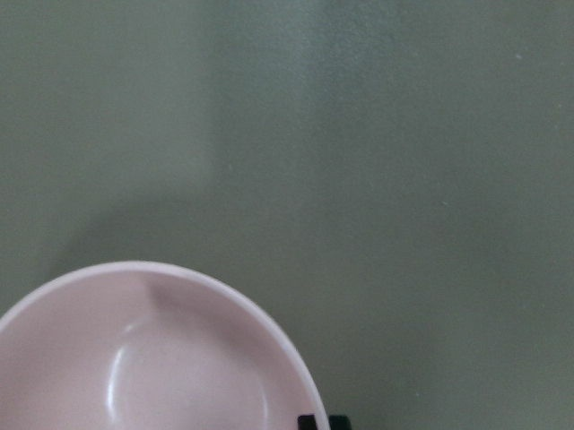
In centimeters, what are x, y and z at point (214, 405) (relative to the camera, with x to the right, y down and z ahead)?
(-3.1, 8.2, 17.7)

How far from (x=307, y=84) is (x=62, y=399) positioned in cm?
16.6

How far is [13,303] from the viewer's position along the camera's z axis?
0.184 meters

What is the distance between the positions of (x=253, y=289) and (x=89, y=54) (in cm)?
12.9

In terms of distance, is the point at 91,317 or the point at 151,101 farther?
the point at 151,101

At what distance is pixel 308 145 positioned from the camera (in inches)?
7.17

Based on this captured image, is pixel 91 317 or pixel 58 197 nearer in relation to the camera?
pixel 91 317

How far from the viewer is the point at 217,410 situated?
17.7 cm

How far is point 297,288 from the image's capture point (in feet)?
0.592

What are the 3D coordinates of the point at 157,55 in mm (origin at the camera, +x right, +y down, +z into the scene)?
(-58, -71, 185)

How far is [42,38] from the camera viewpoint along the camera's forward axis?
188 millimetres

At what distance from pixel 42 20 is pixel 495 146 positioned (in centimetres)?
21.1

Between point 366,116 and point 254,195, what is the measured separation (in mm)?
60

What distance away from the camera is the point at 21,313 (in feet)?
0.483

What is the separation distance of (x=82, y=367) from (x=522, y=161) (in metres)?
0.205

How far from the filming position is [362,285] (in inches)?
7.06

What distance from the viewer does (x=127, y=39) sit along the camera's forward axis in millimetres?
186

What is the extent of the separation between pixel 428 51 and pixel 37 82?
0.577 ft

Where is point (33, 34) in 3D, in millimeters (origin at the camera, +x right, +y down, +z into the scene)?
(-116, -82, 188)

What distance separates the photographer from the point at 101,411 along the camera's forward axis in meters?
0.175
